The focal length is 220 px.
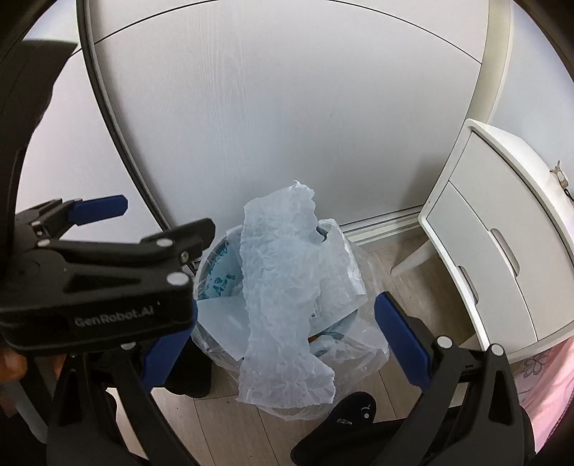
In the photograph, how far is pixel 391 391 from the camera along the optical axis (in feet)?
1.799

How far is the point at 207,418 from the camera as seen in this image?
0.558 metres

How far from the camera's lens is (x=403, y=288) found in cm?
74.7

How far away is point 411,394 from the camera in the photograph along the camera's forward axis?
52.8cm

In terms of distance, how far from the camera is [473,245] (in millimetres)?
355

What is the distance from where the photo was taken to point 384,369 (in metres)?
0.596

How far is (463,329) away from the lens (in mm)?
608

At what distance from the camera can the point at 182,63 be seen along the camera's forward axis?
0.259 meters
